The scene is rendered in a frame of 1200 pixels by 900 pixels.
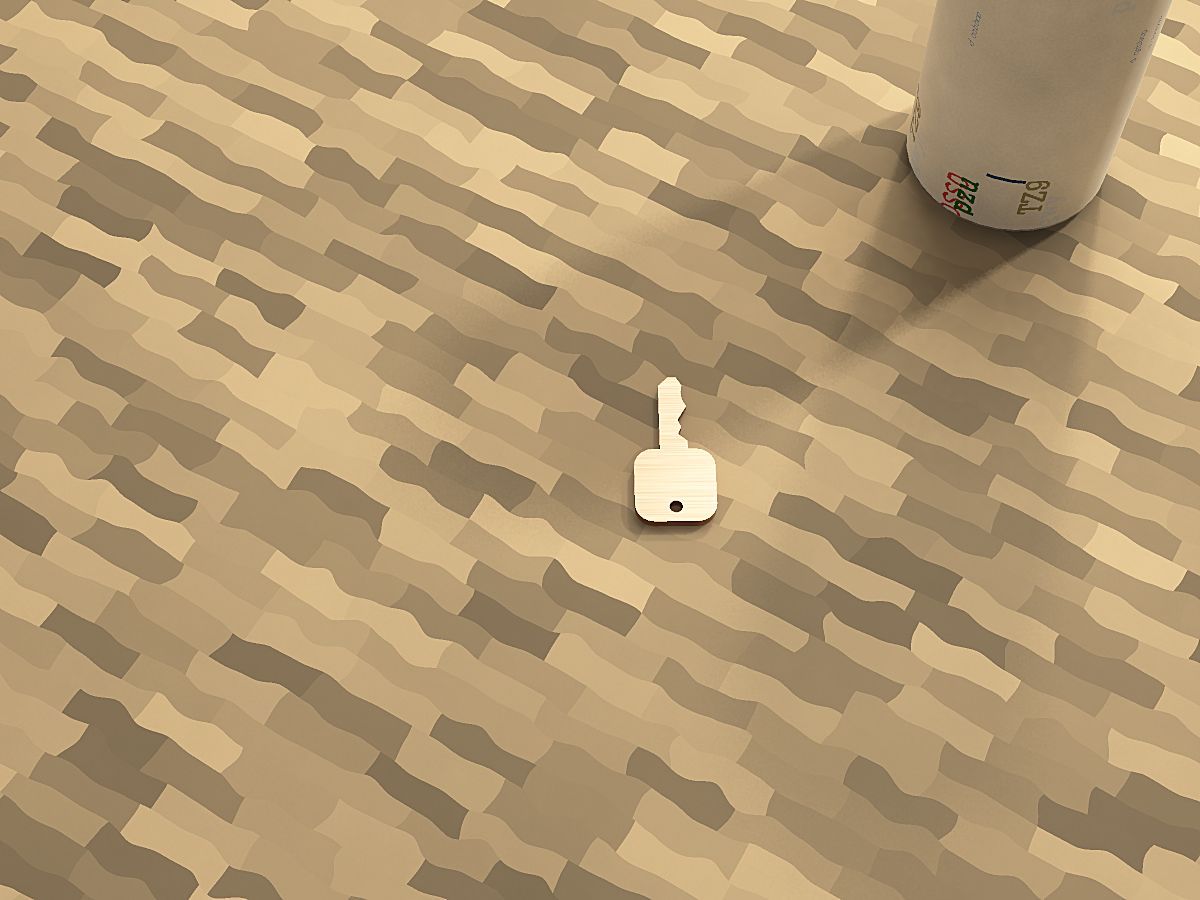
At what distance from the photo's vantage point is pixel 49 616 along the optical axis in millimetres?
548

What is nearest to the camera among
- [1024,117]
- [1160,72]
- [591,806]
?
[591,806]

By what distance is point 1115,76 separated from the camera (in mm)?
548

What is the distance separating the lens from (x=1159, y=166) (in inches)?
24.68

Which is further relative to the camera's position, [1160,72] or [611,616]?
[1160,72]

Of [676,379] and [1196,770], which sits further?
[676,379]

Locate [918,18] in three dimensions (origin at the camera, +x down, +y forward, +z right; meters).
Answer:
(-0.150, 0.658, 0.111)

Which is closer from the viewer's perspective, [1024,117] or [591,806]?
[591,806]

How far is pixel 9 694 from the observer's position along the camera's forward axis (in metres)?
0.537

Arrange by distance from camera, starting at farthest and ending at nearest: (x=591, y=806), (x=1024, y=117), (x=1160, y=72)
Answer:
(x=1160, y=72), (x=1024, y=117), (x=591, y=806)

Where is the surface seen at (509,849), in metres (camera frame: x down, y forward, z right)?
(0.109, 0.515, -0.025)

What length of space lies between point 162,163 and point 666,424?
194 mm

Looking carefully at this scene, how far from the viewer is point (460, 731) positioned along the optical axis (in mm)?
531

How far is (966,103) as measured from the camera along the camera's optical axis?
56.9 centimetres

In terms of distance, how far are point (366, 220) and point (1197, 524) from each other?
0.278 metres

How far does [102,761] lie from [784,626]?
7.74 inches

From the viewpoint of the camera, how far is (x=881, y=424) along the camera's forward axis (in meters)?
0.579

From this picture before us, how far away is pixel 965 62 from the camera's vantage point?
0.558 metres

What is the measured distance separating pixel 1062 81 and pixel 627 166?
150 mm

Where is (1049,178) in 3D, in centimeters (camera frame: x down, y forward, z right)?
(-8.4, 58.5, 13.9)

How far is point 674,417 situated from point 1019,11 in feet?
0.509

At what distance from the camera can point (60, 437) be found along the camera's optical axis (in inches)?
22.72
